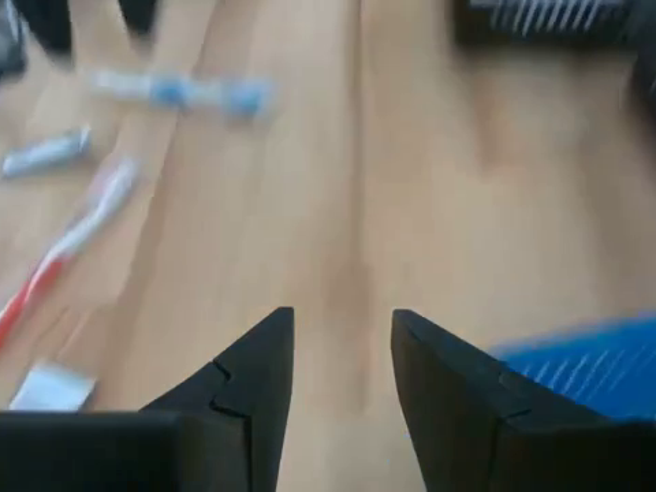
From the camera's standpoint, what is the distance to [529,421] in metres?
0.058

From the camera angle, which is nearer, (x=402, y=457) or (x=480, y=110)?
(x=402, y=457)

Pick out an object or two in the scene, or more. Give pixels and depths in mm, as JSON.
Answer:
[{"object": "light-blue toothbrush", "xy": [183, 90], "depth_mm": 342}, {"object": "pink-and-white toothbrush", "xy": [8, 319], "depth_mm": 243}]

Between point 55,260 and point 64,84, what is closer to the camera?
point 55,260

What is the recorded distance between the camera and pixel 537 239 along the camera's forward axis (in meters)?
0.234

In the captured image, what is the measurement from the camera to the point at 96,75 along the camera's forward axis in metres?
0.378

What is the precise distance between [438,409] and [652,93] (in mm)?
253

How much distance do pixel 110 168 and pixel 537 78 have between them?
300 millimetres

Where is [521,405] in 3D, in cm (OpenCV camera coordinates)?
(2.7, 2.2, 6.3)

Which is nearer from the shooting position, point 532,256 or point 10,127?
point 532,256

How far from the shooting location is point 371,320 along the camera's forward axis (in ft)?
0.726

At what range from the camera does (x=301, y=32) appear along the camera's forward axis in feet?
1.210

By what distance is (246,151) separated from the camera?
0.299m

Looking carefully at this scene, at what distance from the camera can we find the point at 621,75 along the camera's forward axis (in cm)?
29.1

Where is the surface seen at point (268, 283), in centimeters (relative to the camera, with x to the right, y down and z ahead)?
(-3.3, 2.0, 24.0)

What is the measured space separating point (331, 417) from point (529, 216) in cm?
14.8

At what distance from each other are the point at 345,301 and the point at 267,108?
0.546 ft

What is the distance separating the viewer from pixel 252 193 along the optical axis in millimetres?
278
